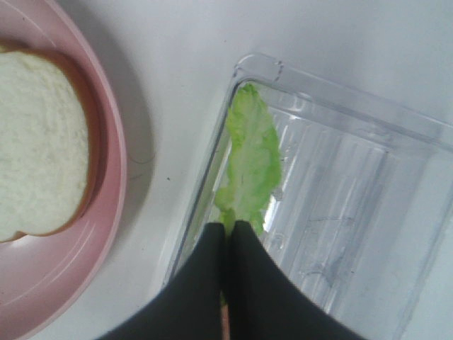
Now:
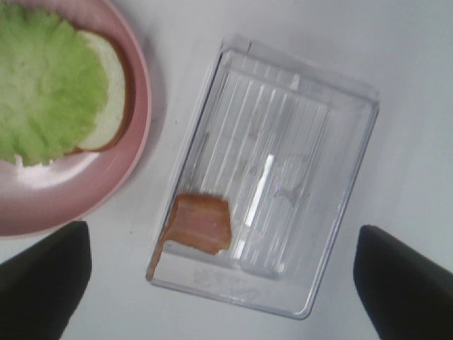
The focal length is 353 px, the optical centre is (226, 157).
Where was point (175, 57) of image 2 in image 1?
[165, 86]
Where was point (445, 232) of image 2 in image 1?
out of view
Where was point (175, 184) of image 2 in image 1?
[168, 264]
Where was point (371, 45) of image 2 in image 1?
[447, 61]
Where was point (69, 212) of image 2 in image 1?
[13, 319]
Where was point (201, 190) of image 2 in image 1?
hidden
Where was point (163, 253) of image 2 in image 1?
out of view
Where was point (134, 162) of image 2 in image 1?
[103, 252]
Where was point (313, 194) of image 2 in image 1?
[360, 268]
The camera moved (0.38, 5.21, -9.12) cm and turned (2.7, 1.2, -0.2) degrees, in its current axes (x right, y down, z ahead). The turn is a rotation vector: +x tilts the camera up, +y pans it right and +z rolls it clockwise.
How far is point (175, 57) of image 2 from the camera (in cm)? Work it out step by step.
Same point in image 1: (165, 86)
Lens distortion: small
Corrected for the turn = (165, 86) rotated by (-2.7, -1.2, 0.2) degrees = (158, 103)
Parallax in y = 103 − 57 = 46 px
Pixels from centre = 103 − 157 = -54 px
Depth = (focal length × move down − pixels from centre × move ahead) / parallax = (353 × 5.21 − (-54) × (-9.12)) / 46 = (1839.13 − 492.48) / 46 = 1346.65 / 46 = 29.3 cm
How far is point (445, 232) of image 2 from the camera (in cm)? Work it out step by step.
Same point in image 1: out of view, so can't triangulate
Estimated depth ≈ 36.1 cm
